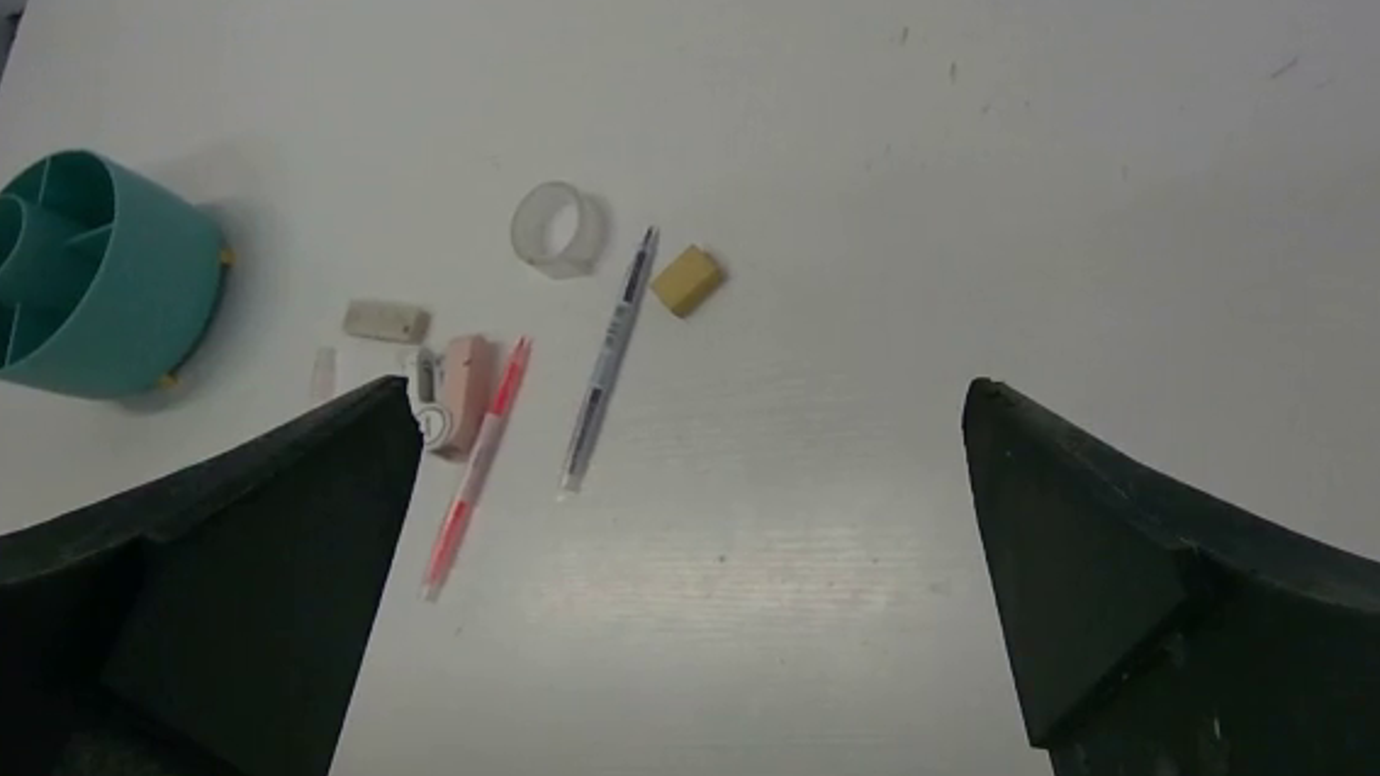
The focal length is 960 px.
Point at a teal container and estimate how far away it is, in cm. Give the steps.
Position in the image: (83, 273)
Opposite edges: (32, 385), (137, 174)
Apparent span = sqrt((137 - 32)^2 + (385 - 174)^2) = 236 px
Actual span ≈ 13.8 cm
Depth = focal length * actual span / apparent span = 960 * 13.8 / 236 = 56.1 cm
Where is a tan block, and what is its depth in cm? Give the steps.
Position in the image: (687, 278)
Opposite edges: (662, 304), (715, 257)
Apparent span = sqrt((715 - 662)^2 + (304 - 257)^2) = 71 px
Actual span ≈ 3.6 cm
Depth = focal length * actual span / apparent span = 960 * 3.6 / 71 = 48.7 cm
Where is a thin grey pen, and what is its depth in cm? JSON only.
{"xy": [612, 356], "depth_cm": 50.0}
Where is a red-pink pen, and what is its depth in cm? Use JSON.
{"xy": [478, 463], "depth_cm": 51.3}
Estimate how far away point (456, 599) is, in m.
0.490
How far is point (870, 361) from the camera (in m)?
0.449
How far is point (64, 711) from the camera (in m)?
0.071
